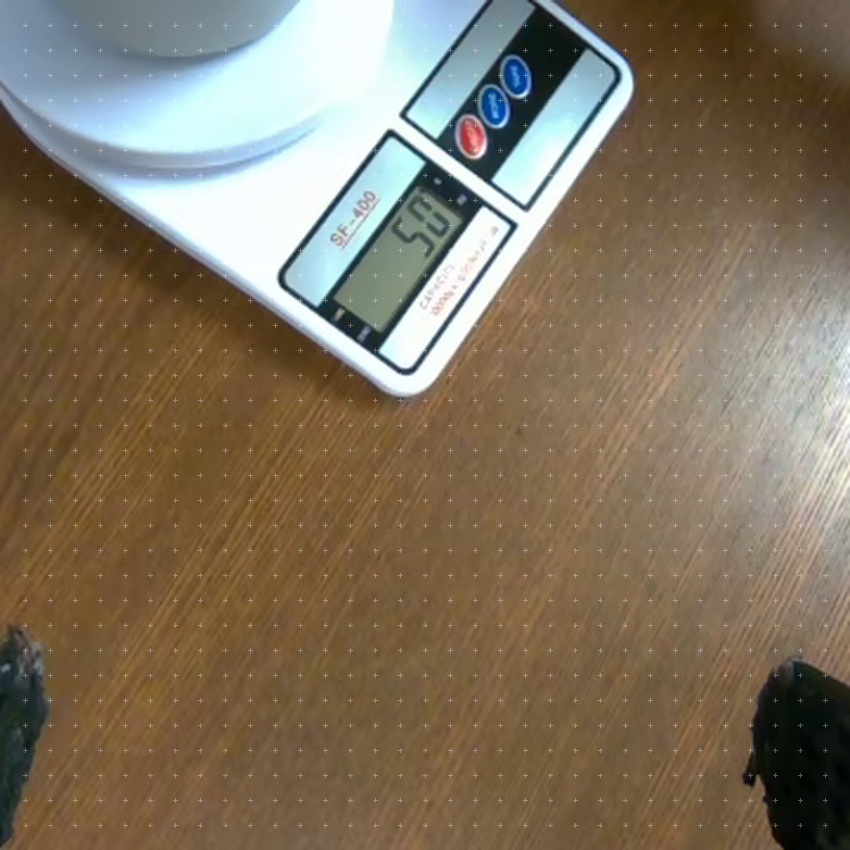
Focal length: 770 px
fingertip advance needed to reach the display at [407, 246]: 192 millimetres
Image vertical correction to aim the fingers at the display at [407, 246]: up
